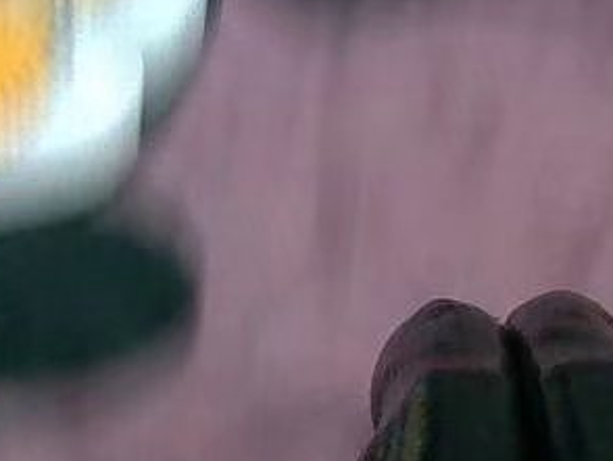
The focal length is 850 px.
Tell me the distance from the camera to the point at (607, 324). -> That's 8.7 cm.
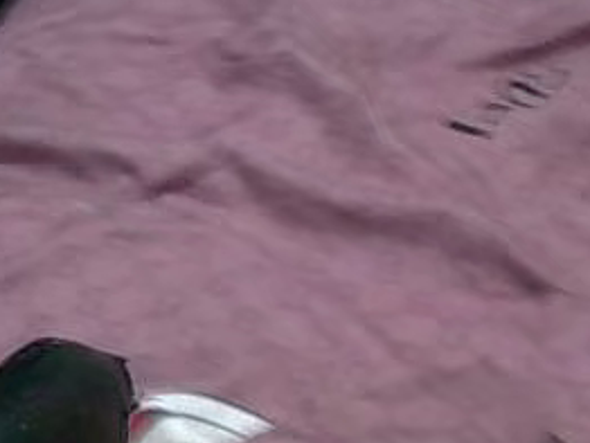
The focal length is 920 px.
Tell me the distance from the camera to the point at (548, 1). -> That's 57.5 cm.
